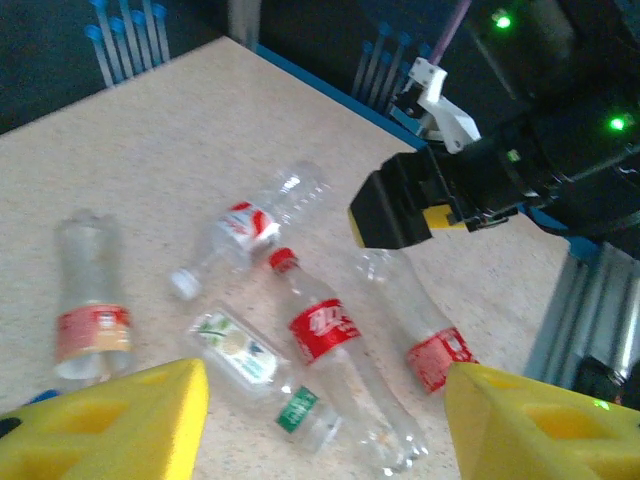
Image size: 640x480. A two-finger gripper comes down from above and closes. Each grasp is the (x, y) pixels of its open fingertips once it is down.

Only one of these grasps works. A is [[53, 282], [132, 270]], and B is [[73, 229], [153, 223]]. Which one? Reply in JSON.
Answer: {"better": "A", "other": "finger_hits_object"}

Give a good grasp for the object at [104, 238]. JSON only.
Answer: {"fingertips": [[53, 299], [134, 286]]}

